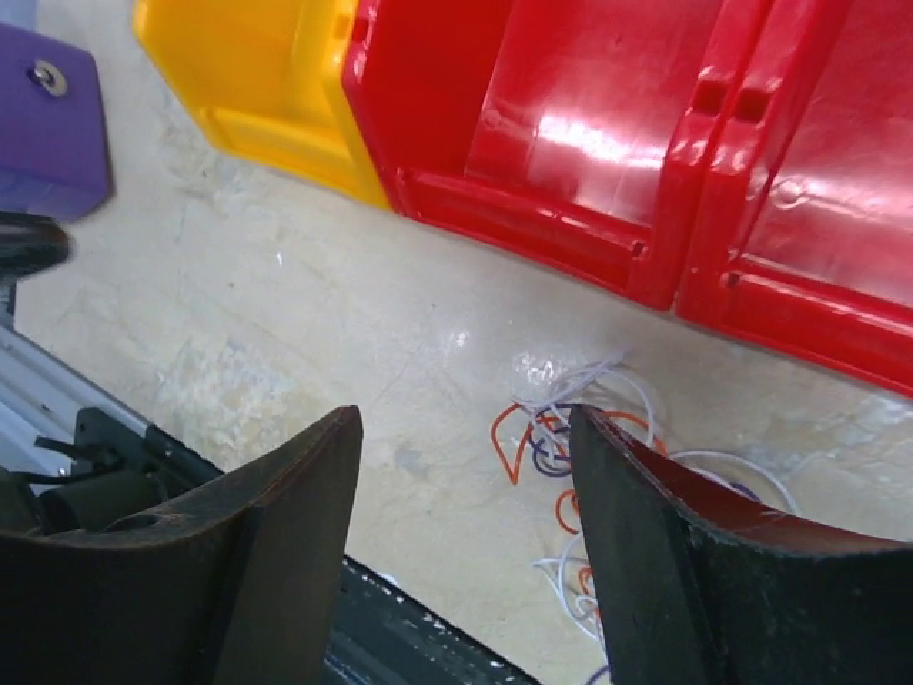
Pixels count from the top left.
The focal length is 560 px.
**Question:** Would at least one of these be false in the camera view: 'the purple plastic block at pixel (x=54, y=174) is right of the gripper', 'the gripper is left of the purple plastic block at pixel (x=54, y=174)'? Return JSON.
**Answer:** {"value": "yes"}

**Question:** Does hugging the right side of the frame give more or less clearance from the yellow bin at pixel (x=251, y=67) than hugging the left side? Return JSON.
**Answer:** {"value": "more"}

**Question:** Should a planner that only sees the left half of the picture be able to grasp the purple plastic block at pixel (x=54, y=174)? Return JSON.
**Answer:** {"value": "yes"}

